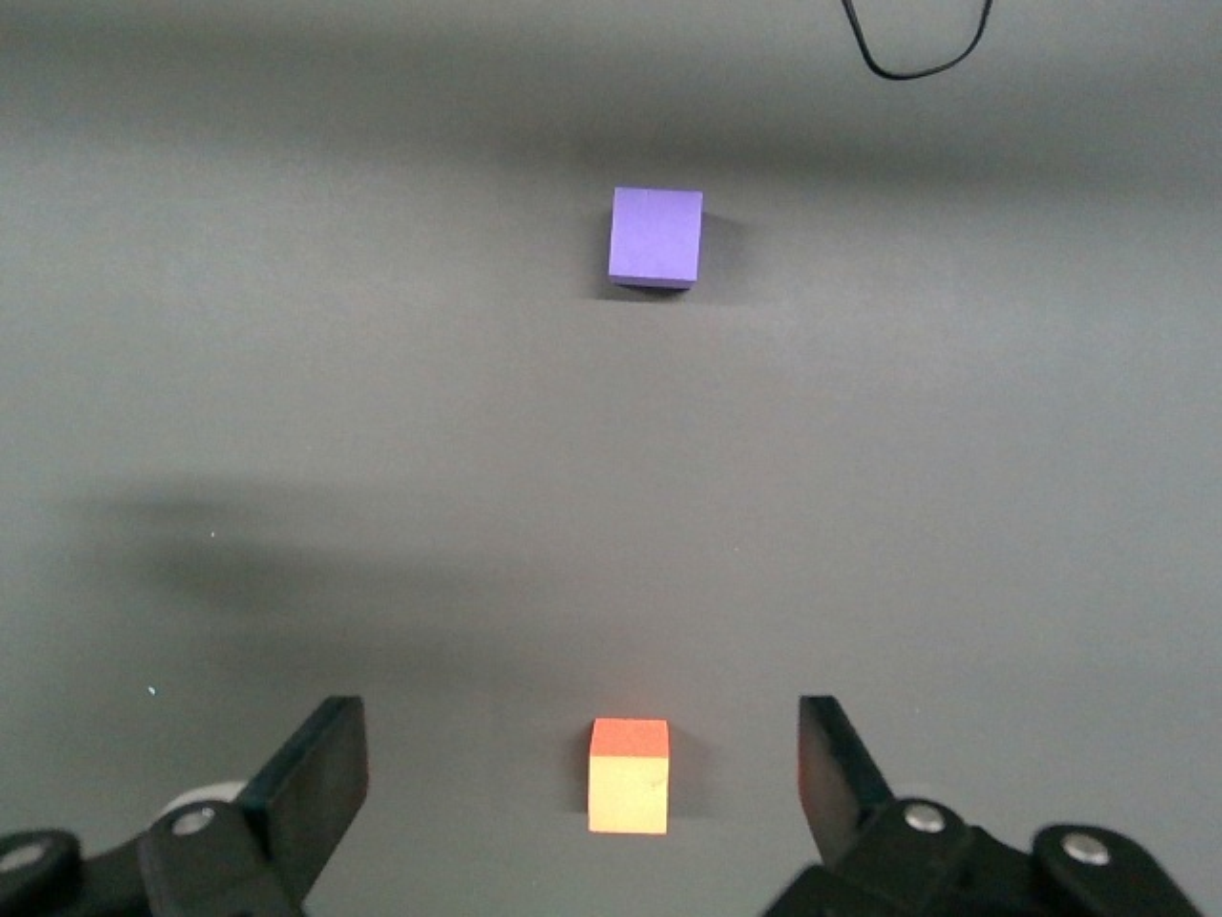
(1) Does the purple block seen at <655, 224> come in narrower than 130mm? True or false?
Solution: true
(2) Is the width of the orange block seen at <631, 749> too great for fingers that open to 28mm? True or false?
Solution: true
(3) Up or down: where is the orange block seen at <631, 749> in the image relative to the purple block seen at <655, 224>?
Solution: down
